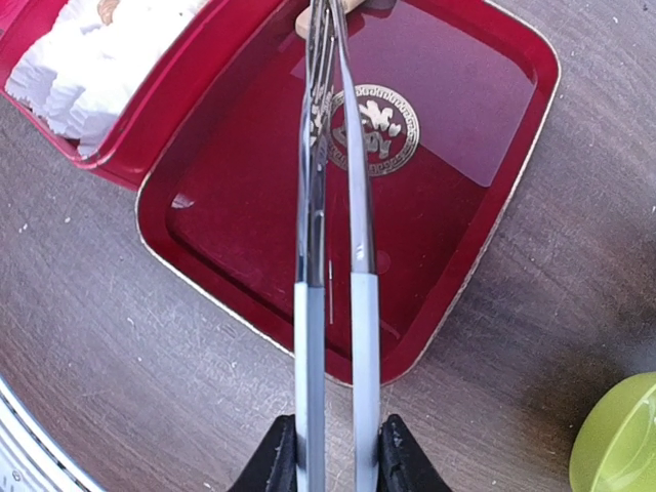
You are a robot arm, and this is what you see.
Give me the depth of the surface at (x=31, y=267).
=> approx. 18.6 cm
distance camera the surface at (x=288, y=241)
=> approx. 17.9 cm
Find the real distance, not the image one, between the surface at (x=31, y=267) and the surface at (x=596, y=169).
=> approx. 39.7 cm
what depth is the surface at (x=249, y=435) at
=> approx. 17.2 cm
